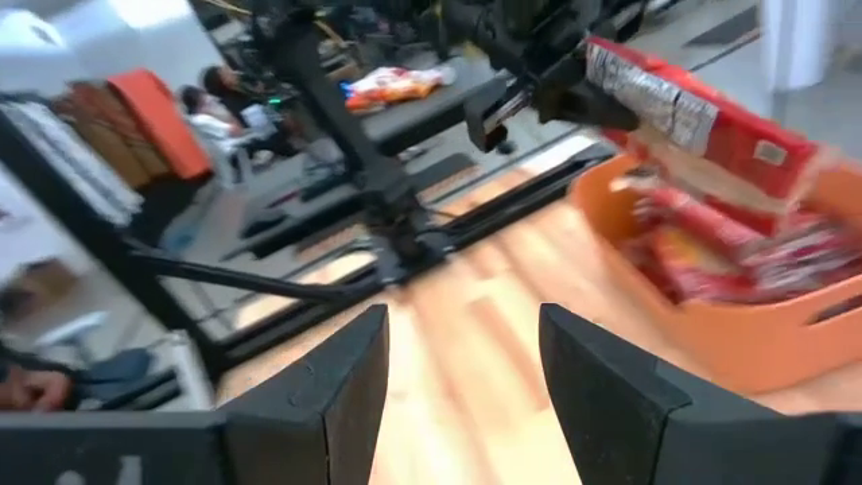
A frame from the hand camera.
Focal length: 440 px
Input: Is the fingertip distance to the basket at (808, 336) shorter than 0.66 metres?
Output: yep
